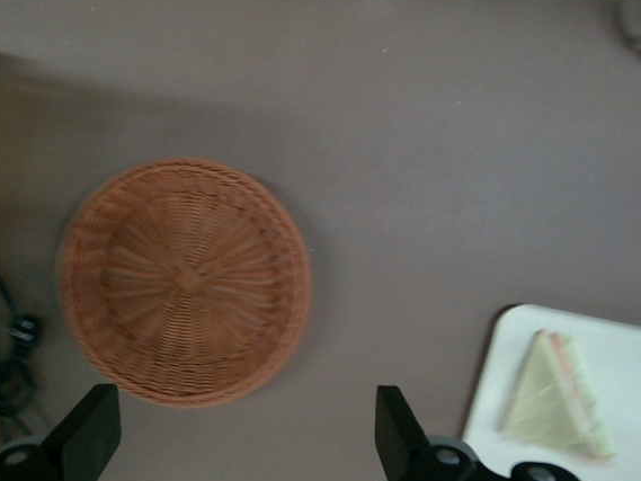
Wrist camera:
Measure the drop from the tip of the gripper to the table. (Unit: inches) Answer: 15
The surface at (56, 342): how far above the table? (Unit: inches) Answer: 0
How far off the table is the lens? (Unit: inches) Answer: 22
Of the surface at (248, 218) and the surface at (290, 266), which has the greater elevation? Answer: surface at (290, 266)
